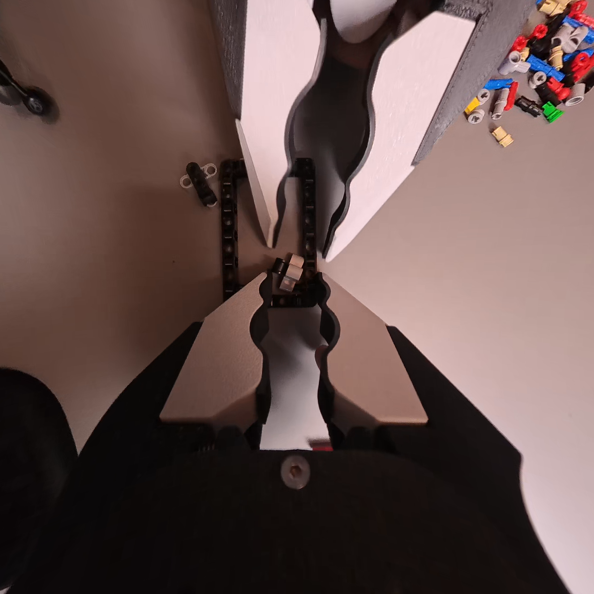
depth order the spot at (534,190) vs the spot at (289,45) - farther	The spot at (534,190).
depth at the spot at (210,255)	15.6 cm.
distance from the spot at (141,363) to the spot at (358,79)	22.2 cm.
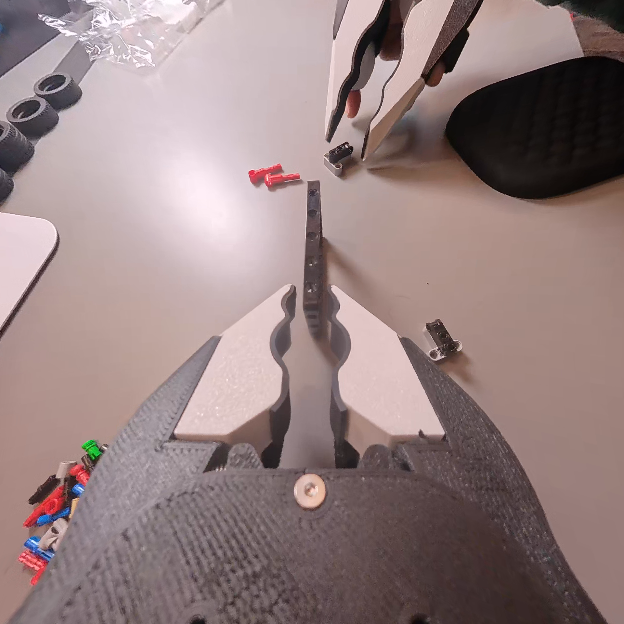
depth order the spot at (154,65) vs the spot at (530,467) - farther	The spot at (154,65).
depth at the spot at (82,53)	34.0 cm.
distance from the spot at (530,467) to the spot at (429,125)	29.1 cm.
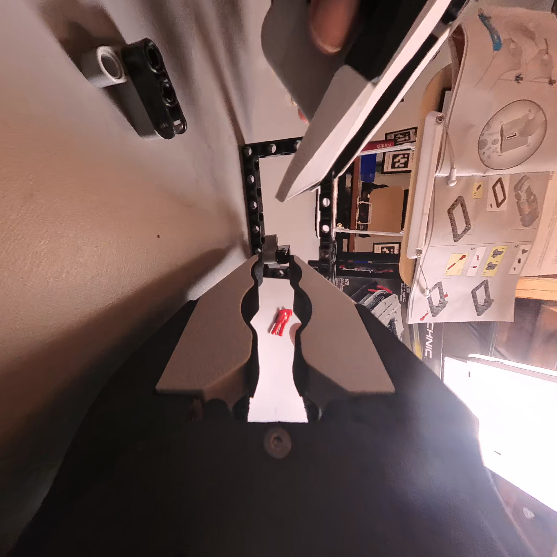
depth order the spot at (234,184) vs the spot at (395,123) - farther	The spot at (395,123).
depth at the spot at (40,488)	6.2 cm.
distance from the spot at (352,507) to the spot at (395,123)	338.1 cm.
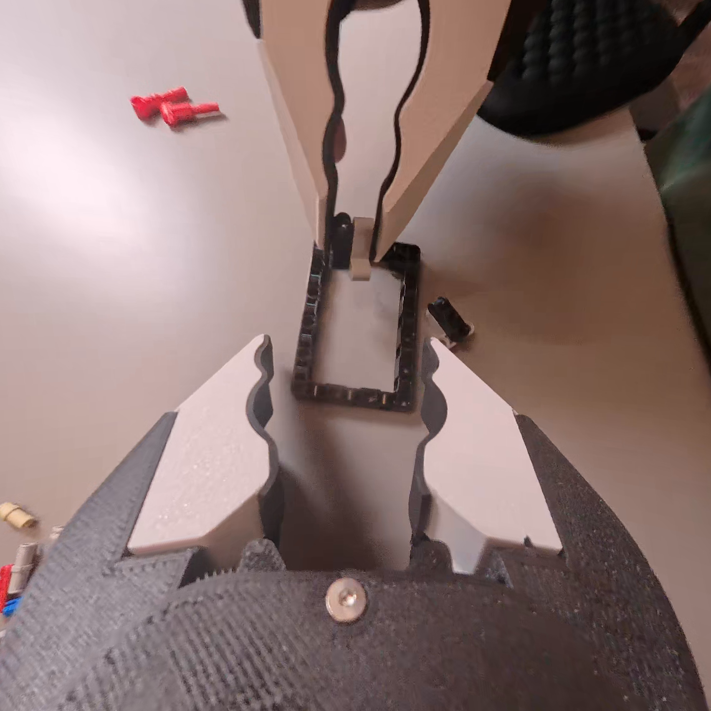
depth order the spot at (83,150) vs the spot at (592,190) - farther	The spot at (592,190).
depth at the spot at (233,266)	17.4 cm.
distance from the spot at (83,150) to the spot at (233,266)	10.7 cm.
